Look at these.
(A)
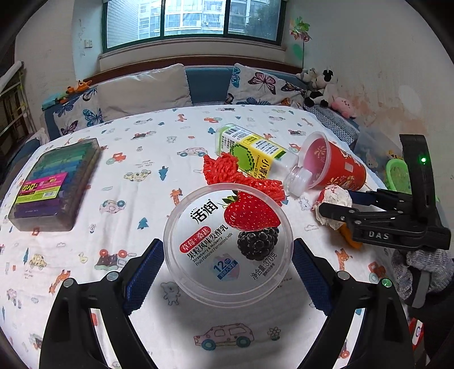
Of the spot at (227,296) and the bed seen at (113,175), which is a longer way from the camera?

My answer is the bed seen at (113,175).

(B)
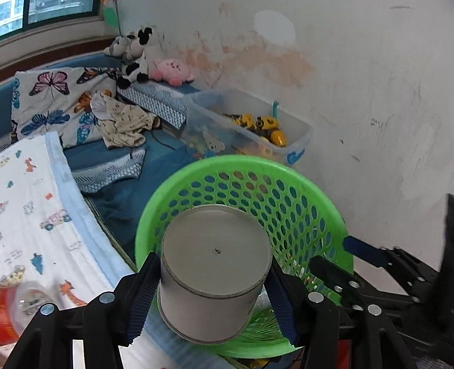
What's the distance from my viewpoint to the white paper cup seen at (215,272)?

Its depth is about 8.8 cm.

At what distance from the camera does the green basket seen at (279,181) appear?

It's 33.1 cm away.

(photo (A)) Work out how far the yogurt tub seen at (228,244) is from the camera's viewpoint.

Somewhere near 10.8 cm.

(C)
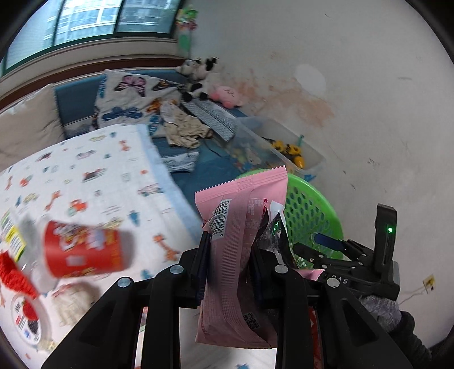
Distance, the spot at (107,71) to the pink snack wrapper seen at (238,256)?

Looks like 121.0 cm.

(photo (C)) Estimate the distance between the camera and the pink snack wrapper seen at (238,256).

9.1 cm.

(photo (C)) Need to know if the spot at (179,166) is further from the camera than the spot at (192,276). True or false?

true

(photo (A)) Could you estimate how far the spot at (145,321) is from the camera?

It's roughly 12.3 cm from the lens.

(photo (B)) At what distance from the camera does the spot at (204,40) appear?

Estimated at 87.8 cm.

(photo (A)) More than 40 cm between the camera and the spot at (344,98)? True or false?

true

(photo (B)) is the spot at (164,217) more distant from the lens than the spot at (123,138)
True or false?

false

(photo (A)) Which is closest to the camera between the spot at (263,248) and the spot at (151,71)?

The spot at (263,248) sits closer.

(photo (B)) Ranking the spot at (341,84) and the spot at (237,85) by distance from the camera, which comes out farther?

The more distant is the spot at (237,85).

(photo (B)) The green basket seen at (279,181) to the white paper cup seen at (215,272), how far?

About 26.2 cm apart.

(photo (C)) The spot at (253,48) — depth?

Looks like 83.6 cm.

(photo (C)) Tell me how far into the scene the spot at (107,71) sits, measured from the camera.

About 67.7 cm from the camera.

